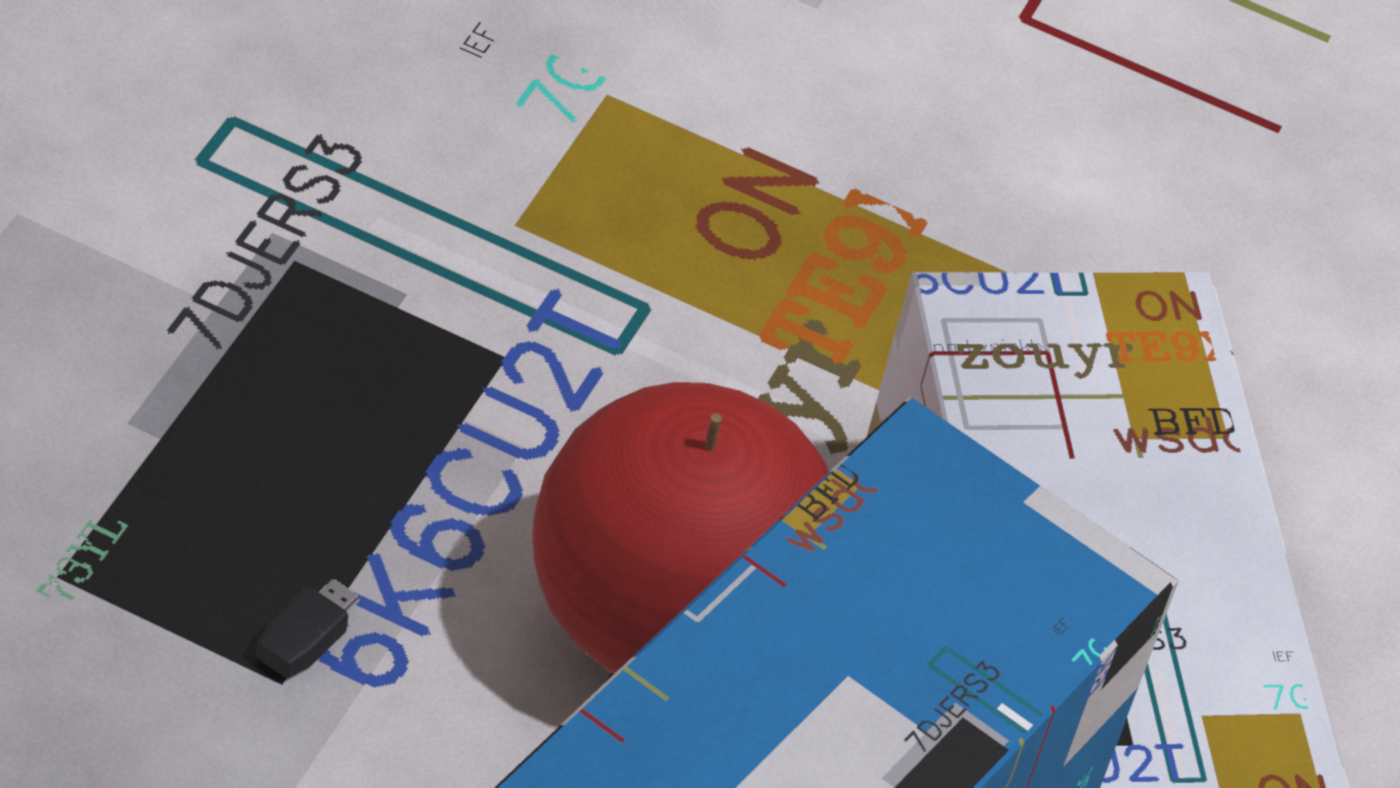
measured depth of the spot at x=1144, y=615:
768 mm
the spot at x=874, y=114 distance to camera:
1130 mm
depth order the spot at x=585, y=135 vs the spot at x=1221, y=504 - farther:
The spot at x=585, y=135
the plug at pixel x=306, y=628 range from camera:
988 mm
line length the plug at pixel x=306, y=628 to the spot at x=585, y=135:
181 mm
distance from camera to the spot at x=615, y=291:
1077 mm
